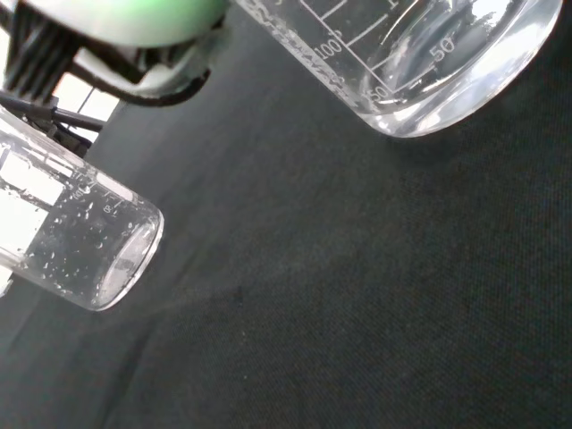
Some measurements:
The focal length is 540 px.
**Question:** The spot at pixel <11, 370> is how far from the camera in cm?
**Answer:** 34.6 cm

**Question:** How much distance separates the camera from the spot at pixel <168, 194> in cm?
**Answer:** 30.7 cm

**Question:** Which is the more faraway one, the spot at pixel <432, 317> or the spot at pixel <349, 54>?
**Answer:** the spot at pixel <349, 54>

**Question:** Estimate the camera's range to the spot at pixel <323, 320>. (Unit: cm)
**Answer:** 13.6 cm

